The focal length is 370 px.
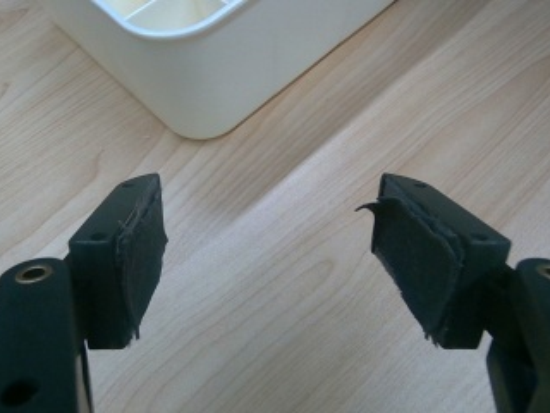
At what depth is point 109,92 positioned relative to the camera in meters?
0.225

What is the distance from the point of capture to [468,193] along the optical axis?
0.191 m

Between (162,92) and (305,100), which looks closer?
(162,92)

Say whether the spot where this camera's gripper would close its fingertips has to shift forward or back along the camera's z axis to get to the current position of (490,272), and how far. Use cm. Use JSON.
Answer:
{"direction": "back", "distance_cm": 3.7}

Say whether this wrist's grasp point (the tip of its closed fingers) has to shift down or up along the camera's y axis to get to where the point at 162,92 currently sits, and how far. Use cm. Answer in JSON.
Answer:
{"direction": "up", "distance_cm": 6.1}

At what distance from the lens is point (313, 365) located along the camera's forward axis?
6.12 inches

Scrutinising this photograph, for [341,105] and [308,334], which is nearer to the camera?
[308,334]

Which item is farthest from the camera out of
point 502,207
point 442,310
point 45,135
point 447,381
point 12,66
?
point 12,66

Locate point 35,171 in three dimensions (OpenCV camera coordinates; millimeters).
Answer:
(-136, -20, 200)

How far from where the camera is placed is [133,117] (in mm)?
215

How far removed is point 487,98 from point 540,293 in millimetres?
183

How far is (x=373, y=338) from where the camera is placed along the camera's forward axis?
160 mm

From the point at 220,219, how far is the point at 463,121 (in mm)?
141

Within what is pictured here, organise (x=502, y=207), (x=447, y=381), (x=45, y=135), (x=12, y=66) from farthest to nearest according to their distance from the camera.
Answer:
1. (x=12, y=66)
2. (x=45, y=135)
3. (x=502, y=207)
4. (x=447, y=381)

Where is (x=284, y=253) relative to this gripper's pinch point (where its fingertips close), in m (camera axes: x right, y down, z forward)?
(0.005, 0.015, 0.063)

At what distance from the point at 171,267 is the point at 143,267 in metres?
0.091

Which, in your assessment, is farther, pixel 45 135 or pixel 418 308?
pixel 45 135

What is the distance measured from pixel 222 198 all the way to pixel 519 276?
14.0cm

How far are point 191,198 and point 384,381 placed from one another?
12.0 centimetres

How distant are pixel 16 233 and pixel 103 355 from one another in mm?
84

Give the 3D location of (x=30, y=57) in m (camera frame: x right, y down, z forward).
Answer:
(-0.168, -0.102, 0.240)

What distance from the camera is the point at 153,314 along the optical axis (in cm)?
16.4

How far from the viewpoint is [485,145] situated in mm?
203

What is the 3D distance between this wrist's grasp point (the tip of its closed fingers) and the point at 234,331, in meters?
0.069

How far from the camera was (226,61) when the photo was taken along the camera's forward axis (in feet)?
0.524

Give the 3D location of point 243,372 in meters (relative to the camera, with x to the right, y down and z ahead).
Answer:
(-0.014, 0.069, 0.154)

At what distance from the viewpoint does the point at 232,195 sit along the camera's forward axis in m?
0.191
